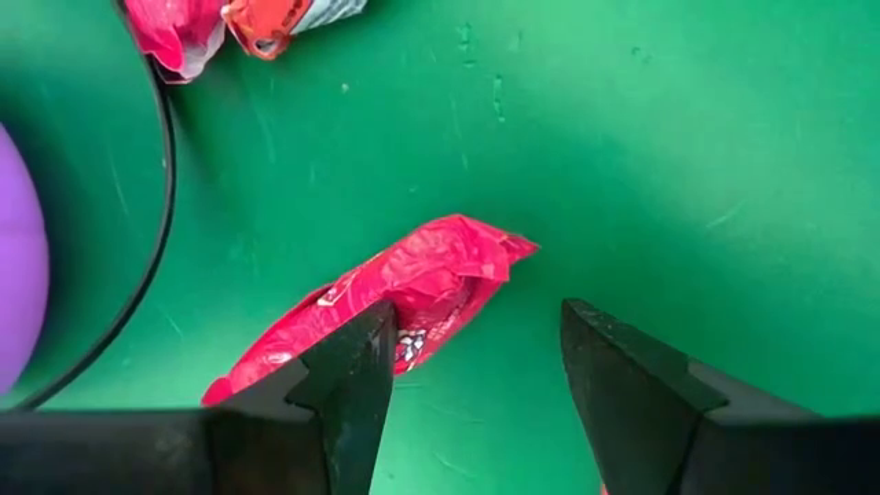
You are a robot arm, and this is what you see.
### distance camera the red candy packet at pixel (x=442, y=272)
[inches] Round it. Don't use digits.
Four inches

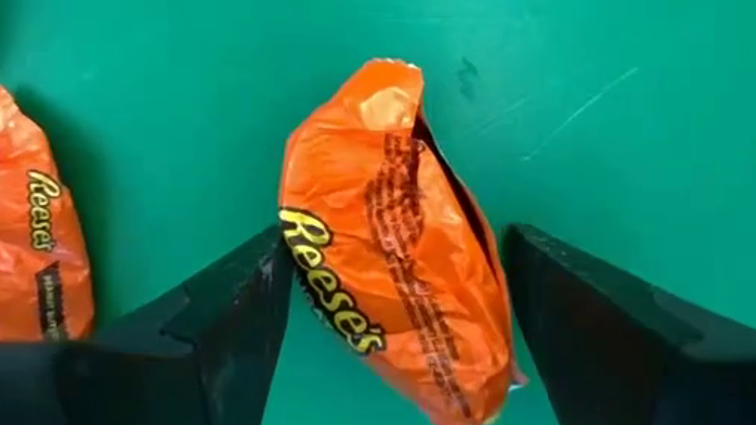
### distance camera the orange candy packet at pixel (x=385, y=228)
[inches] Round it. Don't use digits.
Three inches

